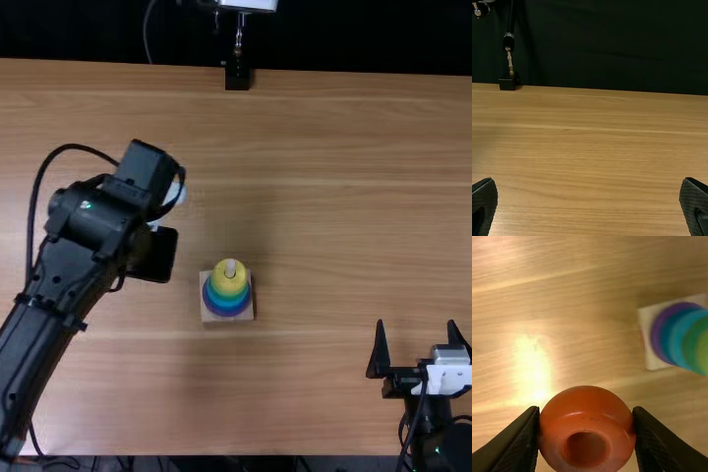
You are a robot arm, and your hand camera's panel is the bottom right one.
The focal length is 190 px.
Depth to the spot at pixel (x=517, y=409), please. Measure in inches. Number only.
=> 11.3
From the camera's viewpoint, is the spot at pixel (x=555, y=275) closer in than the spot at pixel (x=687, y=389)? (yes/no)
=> yes
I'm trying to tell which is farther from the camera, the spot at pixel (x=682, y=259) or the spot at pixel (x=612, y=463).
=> spot at pixel (x=682, y=259)
